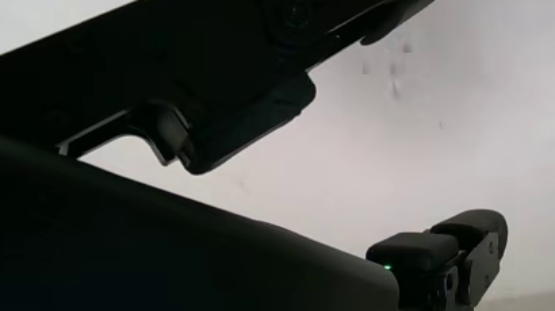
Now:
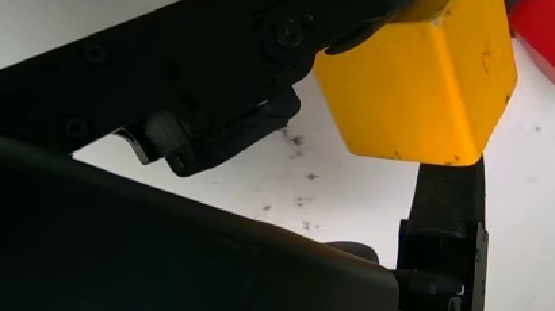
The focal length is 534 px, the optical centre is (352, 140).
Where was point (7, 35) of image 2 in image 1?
out of view
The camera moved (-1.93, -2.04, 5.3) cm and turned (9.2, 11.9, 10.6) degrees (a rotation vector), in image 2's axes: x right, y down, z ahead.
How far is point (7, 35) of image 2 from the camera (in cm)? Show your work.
In image 1: out of view, so can't triangulate
Depth: about 17.6 cm
